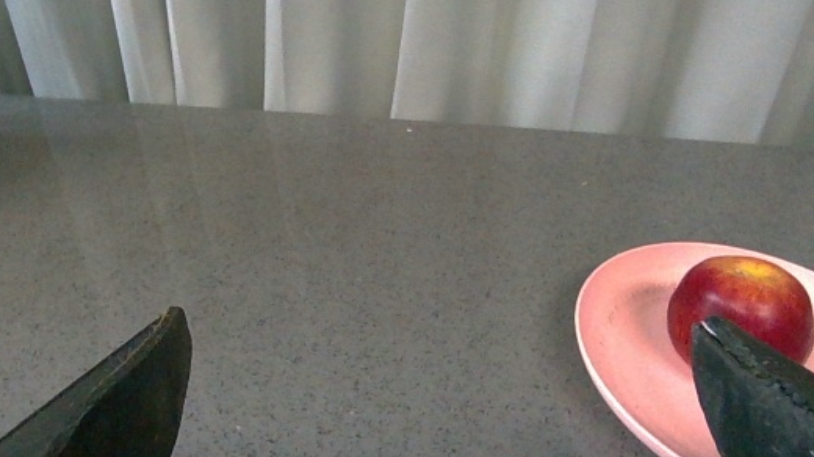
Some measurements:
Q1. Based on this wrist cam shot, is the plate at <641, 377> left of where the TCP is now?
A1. no

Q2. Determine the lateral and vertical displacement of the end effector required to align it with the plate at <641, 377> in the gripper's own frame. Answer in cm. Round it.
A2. To line the gripper up with the plate at <641, 377> in its own frame, it should move 16 cm to the right and 23 cm down.

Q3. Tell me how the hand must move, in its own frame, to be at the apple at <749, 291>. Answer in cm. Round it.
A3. Measured from the fingertips in the gripper frame, the apple at <749, 291> lies 21 cm to the right, 16 cm down and 21 cm forward.

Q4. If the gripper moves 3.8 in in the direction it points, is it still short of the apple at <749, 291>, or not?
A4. yes

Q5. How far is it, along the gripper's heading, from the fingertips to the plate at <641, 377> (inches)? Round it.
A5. 8 in from the fingertips.

